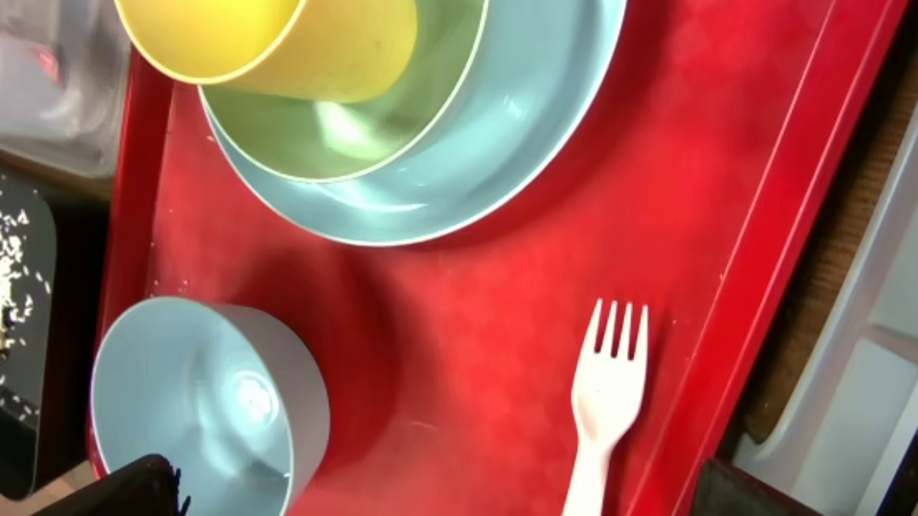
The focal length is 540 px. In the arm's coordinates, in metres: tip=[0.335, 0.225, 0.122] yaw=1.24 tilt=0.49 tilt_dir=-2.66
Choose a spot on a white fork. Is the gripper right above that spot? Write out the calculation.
White fork: at (610, 375)
Going straight down, the gripper lands at: (550, 343)
Error right in the picture ≈ 0.022 m
Error up in the picture ≈ -0.009 m
Picture right, in the arm's axes = (cos(yaw), sin(yaw)) = (cos(1.24), sin(1.24)) = (0.325, 0.946)
Picture up, in the arm's axes = (-sin(yaw), cos(yaw)) = (-0.946, 0.325)
Move = error right × picture right + error up × picture up = 0.022 × (0.325, 0.946) + (-0.009) × (-0.946, 0.325) = (0.016, 0.018) m
Target = tip + move = (0.335, 0.225) + (0.016, 0.018) = (0.351, 0.243) m
Distance to move = √(0.016² + 0.018²) = 0.024 m
Lined up (within 0.02 m)? 0.024 ≥ 0.02, so no
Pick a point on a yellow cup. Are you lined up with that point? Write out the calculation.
Yellow cup: at (299, 43)
Going straight down, the gripper lands at: (550, 343)
Error right in the picture ≈ -0.056 m
Error up in the picture ≈ 0.095 m
Picture right, in the arm's axes = (cos(yaw), sin(yaw)) = (cos(1.24), sin(1.24)) = (0.325, 0.946)
Picture up, in the arm's axes = (-sin(yaw), cos(yaw)) = (-0.946, 0.325)
Move = error right × picture right + error up × picture up = -0.056 × (0.325, 0.946) + 0.095 × (-0.946, 0.325) = (-0.108, -0.022) m
Target = tip + move = (0.335, 0.225) + (-0.108, -0.022) = (0.227, 0.203) m
Distance to move = √((-0.108)² + (-0.022)²) = 0.110 m
Lined up (within 0.02 m)? 0.110 ≥ 0.02, so no
